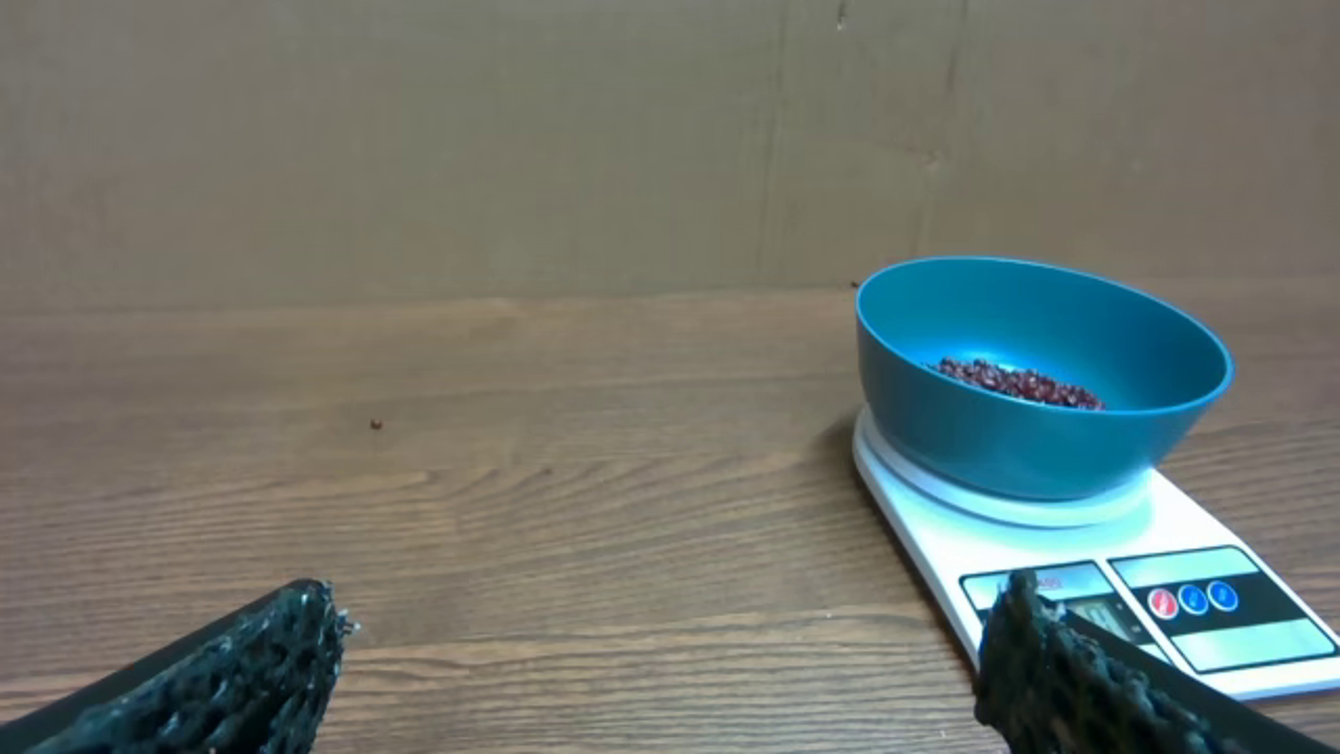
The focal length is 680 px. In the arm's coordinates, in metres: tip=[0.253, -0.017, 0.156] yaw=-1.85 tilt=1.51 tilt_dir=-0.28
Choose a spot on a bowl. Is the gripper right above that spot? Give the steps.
Bowl: at (1006, 453)
Spot straight below the gripper: below the image
Gap right in the image ≈ 0.145 m
Gap up in the image ≈ 0.169 m
Image right, in the arm's axes = (cos(yaw), sin(yaw)) = (cos(-1.85), sin(-1.85)) = (-0.276, -0.961)
Image up, in the arm's axes = (-sin(yaw), cos(yaw)) = (0.961, -0.276)
Move = gap right × image right + gap up × image up = 0.145 × (-0.276, -0.961) + 0.169 × (0.961, -0.276) = (0.122, -0.186) m
New position = tip + move = (0.253, -0.017) + (0.122, -0.186) = (0.375, -0.203) m
Length of the move = √(0.122² + (-0.186)²) = 0.222 m
Lined up (within 0.02 m)? 0.222 ≥ 0.02, so no
